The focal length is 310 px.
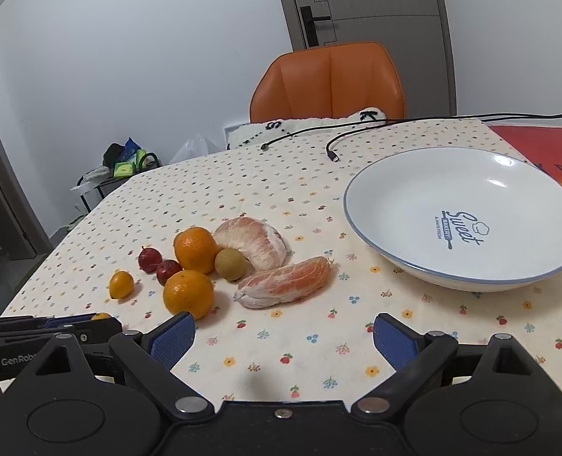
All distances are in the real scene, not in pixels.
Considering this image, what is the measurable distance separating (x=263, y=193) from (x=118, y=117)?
6.251 feet

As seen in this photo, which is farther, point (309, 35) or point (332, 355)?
point (309, 35)

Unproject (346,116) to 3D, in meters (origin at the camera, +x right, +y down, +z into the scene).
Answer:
(0.190, -0.331, 0.860)

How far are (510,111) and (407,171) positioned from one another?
3.649 ft

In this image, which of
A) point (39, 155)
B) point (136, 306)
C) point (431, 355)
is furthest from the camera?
point (39, 155)

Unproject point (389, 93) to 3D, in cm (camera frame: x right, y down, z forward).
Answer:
(27.7, -34.9, 71.5)

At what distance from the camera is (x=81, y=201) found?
1942mm

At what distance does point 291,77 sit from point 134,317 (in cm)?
85.8

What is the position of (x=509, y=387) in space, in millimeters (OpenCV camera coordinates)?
(53, 36, 50)

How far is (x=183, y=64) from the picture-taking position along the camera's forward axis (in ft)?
5.198

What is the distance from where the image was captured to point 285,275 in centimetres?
21.2

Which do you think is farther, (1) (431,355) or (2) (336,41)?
(2) (336,41)

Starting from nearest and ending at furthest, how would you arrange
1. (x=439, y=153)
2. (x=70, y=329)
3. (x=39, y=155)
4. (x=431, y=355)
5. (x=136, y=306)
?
(x=431, y=355) → (x=70, y=329) → (x=136, y=306) → (x=439, y=153) → (x=39, y=155)

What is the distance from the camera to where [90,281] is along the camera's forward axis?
305mm

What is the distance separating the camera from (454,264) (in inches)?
7.95

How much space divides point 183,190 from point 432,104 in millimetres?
1625

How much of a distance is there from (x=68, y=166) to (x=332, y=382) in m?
2.607

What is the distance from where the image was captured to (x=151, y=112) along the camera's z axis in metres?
1.760

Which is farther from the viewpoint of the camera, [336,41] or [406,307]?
[336,41]

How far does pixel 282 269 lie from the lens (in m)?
0.221

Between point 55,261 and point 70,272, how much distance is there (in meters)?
0.076

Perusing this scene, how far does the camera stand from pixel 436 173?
0.288m

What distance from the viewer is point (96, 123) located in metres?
1.819
